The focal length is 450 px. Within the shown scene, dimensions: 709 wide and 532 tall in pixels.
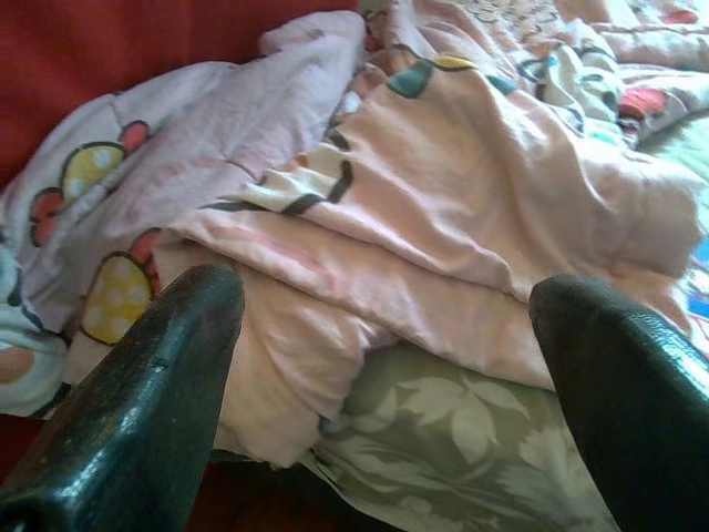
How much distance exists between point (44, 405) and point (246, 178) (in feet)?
0.75

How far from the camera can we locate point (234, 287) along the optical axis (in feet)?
0.31

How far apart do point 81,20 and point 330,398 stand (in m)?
0.33

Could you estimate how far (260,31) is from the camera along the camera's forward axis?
1.707 feet

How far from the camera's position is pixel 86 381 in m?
0.06

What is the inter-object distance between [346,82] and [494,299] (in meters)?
0.31

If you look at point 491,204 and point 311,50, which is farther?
point 311,50

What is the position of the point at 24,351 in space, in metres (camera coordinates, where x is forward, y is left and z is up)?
(0.324, 0.237, -0.060)

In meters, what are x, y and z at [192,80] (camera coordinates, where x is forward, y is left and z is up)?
(0.440, 0.159, 0.186)

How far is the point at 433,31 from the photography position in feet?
1.98

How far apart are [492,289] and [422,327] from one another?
2.17 inches

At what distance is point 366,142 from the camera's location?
1.144ft

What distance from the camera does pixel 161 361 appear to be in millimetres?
64

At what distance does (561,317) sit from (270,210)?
246 millimetres

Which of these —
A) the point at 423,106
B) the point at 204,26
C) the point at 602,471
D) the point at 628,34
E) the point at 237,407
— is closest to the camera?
the point at 602,471

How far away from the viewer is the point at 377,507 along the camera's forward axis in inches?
16.70

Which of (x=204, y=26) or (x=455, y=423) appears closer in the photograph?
(x=455, y=423)

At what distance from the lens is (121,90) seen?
1.358 ft

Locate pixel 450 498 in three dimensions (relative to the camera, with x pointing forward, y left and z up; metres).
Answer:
(0.367, -0.080, -0.188)

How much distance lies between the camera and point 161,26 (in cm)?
40.7

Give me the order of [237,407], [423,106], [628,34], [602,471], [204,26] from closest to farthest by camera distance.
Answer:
[602,471] < [237,407] < [423,106] < [204,26] < [628,34]

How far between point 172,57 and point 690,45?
623 mm

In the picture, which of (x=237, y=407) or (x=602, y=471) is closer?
(x=602, y=471)
